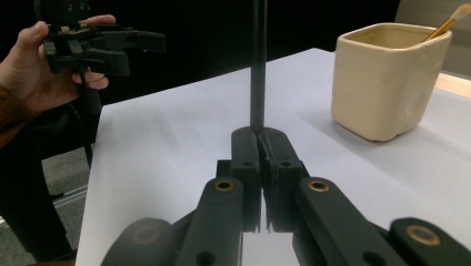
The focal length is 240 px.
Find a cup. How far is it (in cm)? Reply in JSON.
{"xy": [388, 63], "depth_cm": 22.0}
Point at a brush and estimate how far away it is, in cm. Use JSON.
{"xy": [446, 26], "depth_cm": 22.8}
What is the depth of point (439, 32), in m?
0.23
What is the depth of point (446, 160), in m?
0.24
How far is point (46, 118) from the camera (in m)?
0.34
